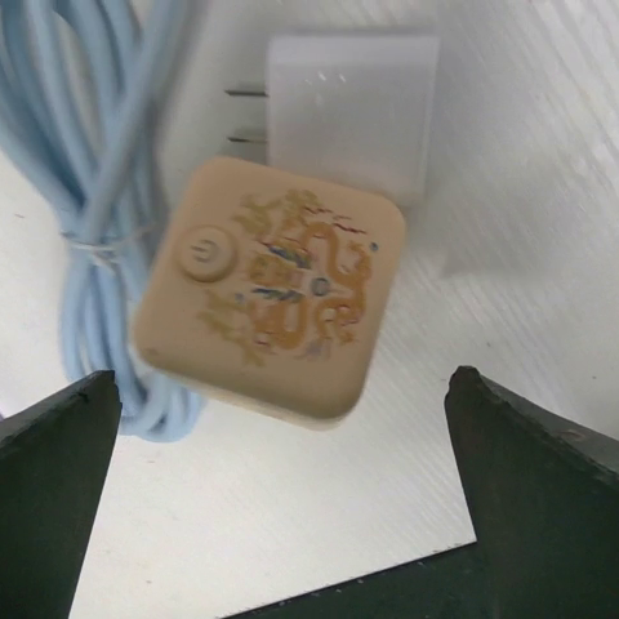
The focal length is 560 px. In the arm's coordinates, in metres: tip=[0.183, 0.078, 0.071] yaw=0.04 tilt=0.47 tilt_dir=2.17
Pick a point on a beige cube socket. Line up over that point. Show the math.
Beige cube socket: pixel (268, 284)
Where the gripper would land: (281, 370)
Error right in the picture ≈ -0.004 m
Error up in the picture ≈ 0.025 m
Picture right, in the arm's axes = (cos(yaw), sin(yaw)) = (cos(0.04), sin(0.04)) = (0.999, 0.040)
Picture up, in the arm's axes = (-sin(yaw), cos(yaw)) = (-0.040, 0.999)
Move = error right × picture right + error up × picture up = -0.004 × (0.999, 0.040) + 0.025 × (-0.040, 0.999) = (-0.005, 0.025) m
Target = tip + move = (0.183, 0.078) + (-0.005, 0.025) = (0.178, 0.103) m
Distance to move = √((-0.005)² + 0.025²) = 0.025 m
Lined up to begin with (within 0.02 m)? 0.025 ≥ 0.02, so no
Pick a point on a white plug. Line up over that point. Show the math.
White plug: pixel (352, 110)
Where the gripper would land: (281, 370)
Error right in the picture ≈ 0.008 m
Error up in the picture ≈ 0.060 m
Picture right, in the arm's axes = (cos(yaw), sin(yaw)) = (cos(0.04), sin(0.04)) = (0.999, 0.040)
Picture up, in the arm's axes = (-sin(yaw), cos(yaw)) = (-0.040, 0.999)
Move = error right × picture right + error up × picture up = 0.008 × (0.999, 0.040) + 0.060 × (-0.040, 0.999) = (0.006, 0.060) m
Target = tip + move = (0.183, 0.078) + (0.006, 0.060) = (0.189, 0.138) m
Distance to move = √(0.006² + 0.060²) = 0.060 m
Lined up to begin with (within 0.02 m)? 0.060 ≥ 0.02, so no
